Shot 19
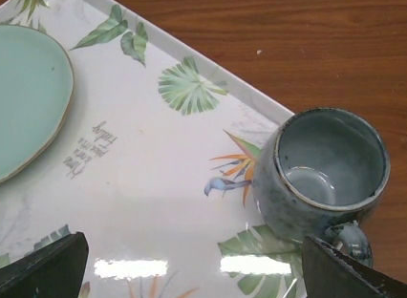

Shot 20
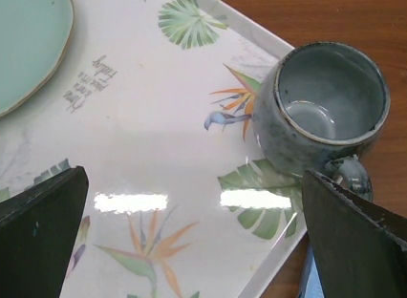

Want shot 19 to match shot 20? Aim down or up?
Down.

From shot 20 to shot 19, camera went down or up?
Up.

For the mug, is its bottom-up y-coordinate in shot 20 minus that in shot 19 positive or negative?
Positive.

